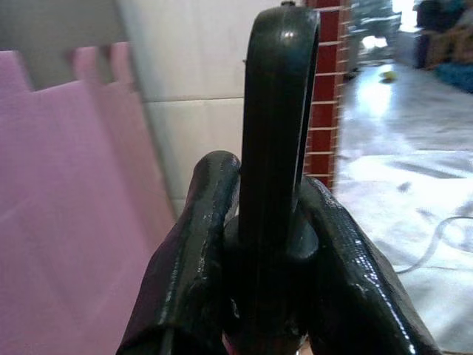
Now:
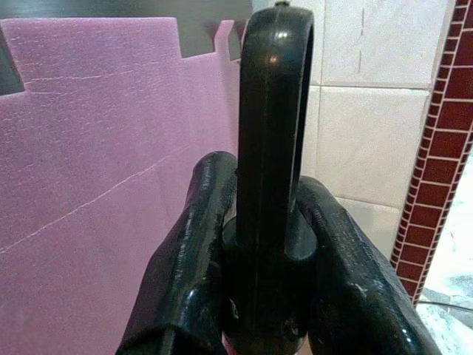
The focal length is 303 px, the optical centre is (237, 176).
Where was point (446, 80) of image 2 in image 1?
hidden
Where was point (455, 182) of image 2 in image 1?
[331, 172]
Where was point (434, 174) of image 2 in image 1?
[317, 167]
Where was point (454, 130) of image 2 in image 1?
[323, 127]
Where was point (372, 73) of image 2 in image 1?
hidden
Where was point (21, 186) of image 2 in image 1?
out of view
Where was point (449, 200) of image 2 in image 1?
[332, 187]
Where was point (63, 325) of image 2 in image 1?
out of view
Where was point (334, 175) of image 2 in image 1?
hidden
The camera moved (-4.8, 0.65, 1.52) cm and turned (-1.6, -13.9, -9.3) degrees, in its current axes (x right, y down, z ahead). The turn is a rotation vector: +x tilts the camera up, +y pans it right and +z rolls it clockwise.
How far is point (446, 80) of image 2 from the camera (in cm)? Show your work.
Match in image 1: hidden, so can't triangulate
Depth by eye ≈ 45.6 cm
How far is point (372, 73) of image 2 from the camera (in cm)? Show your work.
Match in image 1: hidden, so can't triangulate
Depth by eye ≈ 49.8 cm
